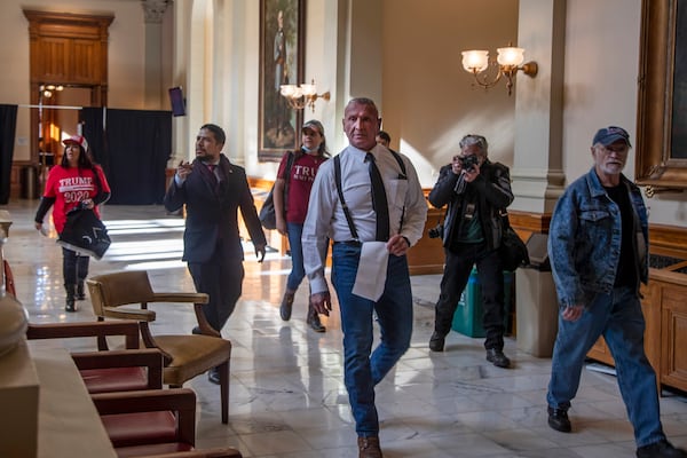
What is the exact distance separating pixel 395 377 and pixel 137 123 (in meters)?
17.2

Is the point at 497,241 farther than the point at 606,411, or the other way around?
the point at 497,241

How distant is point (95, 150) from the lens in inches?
816

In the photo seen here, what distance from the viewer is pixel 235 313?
7.49m

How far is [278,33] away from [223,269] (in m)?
7.91

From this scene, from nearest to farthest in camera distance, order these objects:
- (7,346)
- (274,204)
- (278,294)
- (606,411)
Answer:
(7,346) → (606,411) → (274,204) → (278,294)

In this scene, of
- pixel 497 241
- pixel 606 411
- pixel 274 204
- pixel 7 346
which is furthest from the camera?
pixel 274 204

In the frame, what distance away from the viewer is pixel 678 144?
17.7 feet

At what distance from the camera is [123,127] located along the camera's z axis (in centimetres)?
2106

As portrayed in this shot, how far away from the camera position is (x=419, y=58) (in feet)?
34.6

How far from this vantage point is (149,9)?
2220 centimetres

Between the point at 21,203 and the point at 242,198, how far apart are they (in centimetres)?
1641

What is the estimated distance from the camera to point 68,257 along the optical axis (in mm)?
7410

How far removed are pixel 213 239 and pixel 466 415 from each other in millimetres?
1758

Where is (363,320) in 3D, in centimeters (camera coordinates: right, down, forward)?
(9, 41, 388)

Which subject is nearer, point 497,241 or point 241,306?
point 497,241

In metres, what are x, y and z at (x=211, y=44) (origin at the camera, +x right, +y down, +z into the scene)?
(-2.73, -3.82, 17.66)

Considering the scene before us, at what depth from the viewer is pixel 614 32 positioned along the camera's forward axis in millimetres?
5965

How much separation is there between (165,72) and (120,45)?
51.8 inches

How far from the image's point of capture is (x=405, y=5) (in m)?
10.3

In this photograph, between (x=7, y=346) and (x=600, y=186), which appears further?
(x=600, y=186)

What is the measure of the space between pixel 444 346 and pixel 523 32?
8.43ft

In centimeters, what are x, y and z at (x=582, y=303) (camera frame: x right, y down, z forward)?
(111, 35, 398)
